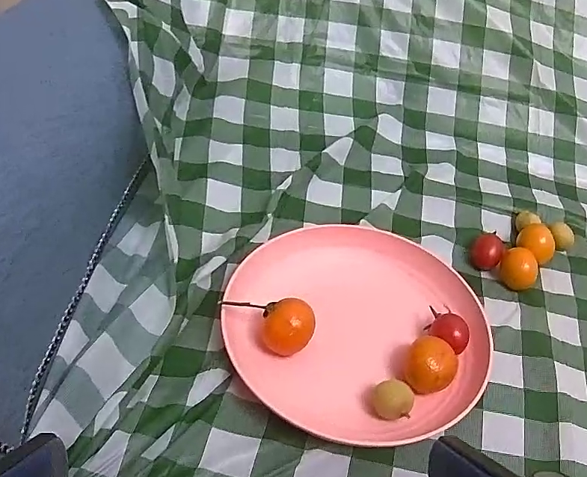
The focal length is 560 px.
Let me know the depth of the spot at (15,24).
418 millimeters.
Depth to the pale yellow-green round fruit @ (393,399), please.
346 millimeters.
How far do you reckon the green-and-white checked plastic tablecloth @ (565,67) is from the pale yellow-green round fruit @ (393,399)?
489 millimeters.
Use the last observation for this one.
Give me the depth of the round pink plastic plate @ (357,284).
438 millimeters.
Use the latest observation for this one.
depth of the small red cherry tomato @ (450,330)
386 millimeters.
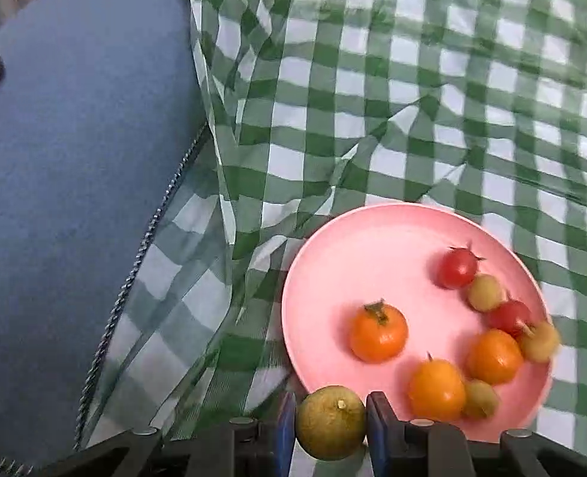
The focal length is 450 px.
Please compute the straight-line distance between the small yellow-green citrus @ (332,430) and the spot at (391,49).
448 millimeters.
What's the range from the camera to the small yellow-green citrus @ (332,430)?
125 millimeters.
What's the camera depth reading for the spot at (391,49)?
466 millimeters.
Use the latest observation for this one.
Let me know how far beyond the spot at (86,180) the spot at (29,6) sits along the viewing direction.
58 millimeters.
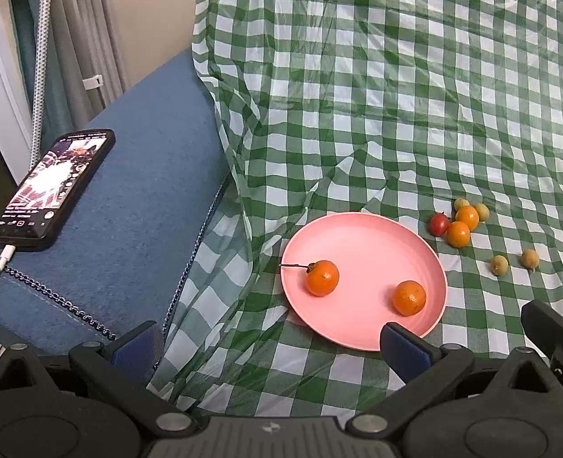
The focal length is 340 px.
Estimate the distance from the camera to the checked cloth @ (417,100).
568 millimeters.
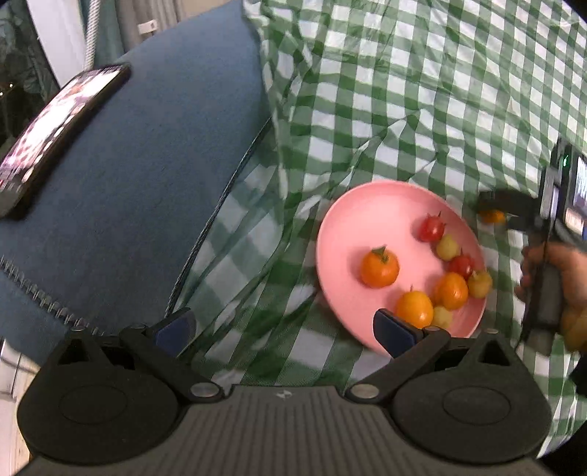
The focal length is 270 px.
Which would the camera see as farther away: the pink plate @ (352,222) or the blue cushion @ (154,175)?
The pink plate.
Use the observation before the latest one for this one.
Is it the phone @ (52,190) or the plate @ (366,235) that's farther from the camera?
The plate.
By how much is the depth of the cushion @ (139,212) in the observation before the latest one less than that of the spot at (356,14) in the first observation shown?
330 millimeters.
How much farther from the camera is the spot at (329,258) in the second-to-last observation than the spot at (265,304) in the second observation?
106 millimeters.
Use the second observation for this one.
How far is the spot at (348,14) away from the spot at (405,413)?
416 millimeters.
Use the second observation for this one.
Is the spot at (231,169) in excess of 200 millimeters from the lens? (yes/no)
Yes.
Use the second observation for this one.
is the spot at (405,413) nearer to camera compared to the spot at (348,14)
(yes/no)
Yes.
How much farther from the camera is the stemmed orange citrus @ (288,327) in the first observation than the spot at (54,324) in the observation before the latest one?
184 millimeters.
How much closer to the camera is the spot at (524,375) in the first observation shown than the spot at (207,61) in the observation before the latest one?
89 millimeters.
